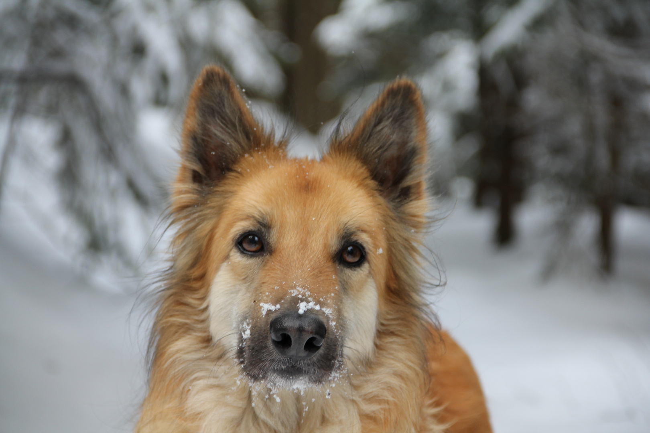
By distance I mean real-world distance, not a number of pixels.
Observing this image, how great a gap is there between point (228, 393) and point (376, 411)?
0.77 metres

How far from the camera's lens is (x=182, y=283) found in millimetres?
2676

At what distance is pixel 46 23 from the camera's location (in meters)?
5.00

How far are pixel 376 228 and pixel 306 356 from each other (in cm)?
87

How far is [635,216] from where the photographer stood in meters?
11.6

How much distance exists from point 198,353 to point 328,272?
0.84 m

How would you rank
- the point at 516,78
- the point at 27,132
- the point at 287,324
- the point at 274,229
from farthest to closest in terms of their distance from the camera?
the point at 516,78 → the point at 27,132 → the point at 274,229 → the point at 287,324

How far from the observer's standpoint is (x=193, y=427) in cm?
238

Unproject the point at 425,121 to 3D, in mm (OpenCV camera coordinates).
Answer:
(561, -534, 2660)

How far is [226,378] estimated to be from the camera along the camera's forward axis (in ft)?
7.88

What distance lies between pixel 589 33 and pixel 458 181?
8552 mm

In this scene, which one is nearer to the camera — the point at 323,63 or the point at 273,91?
the point at 273,91

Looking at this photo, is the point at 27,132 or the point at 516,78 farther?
the point at 516,78

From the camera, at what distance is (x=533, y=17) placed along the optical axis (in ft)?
21.9

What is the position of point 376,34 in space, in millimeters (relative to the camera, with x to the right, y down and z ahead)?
(1171, -4110, 10695)

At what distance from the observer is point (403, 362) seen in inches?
102

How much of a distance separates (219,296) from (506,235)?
8.49m

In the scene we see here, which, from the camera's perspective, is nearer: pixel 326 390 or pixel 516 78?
pixel 326 390

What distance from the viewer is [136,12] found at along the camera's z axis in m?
5.36

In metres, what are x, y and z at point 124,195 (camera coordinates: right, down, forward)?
(-2.43, -0.25, 5.78)

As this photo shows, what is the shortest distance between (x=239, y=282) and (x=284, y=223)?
38 cm

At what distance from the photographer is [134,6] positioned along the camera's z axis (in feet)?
17.6

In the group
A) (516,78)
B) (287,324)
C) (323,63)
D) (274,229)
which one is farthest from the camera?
(323,63)
